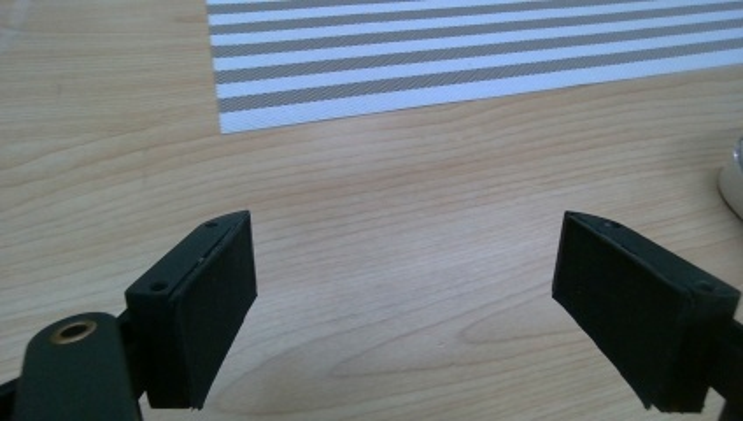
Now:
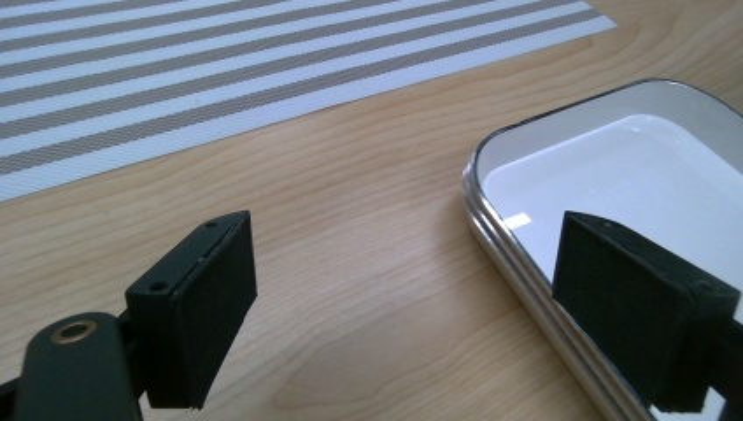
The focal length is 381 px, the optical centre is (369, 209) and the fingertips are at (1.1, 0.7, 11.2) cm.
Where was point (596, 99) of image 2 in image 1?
out of view
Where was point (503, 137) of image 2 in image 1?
out of view
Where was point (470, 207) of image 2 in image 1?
[734, 184]
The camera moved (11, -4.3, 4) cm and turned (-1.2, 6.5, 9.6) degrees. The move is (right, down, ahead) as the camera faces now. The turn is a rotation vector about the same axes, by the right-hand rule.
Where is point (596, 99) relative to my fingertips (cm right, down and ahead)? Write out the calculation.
Same point in image 1: out of view, so can't triangulate
Depth ≈ 19.1 cm
Right of the camera = (x − centre x) × depth ÷ focal length = (596 − 369) × 19.1 ÷ 381 = 11.4 cm
Down from the camera = (y − centre y) × depth ÷ focal length = (99 − 209) × 19.1 ÷ 381 = -5.5 cm
Offset = (right, down, depth) − fingertips = (11.4, -5.5, 19.1) − (1.1, 0.7, 11.2) = (10.3, -6.2, 7.9) cm
Between the fingers? no
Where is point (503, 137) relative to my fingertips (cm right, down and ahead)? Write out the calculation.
Same point in image 1: out of view, so can't triangulate
Depth ≈ 17.6 cm
Right of the camera = (x − centre x) × depth ÷ focal length = (503 − 369) × 17.6 ÷ 381 = 6.2 cm
Down from the camera = (y − centre y) × depth ÷ focal length = (137 − 209) × 17.6 ÷ 381 = -3.3 cm
Offset = (right, down, depth) − fingertips = (6.2, -3.3, 17.6) − (1.1, 0.7, 11.2) = (5.1, -4.0, 6.4) cm
Between the fingers? no
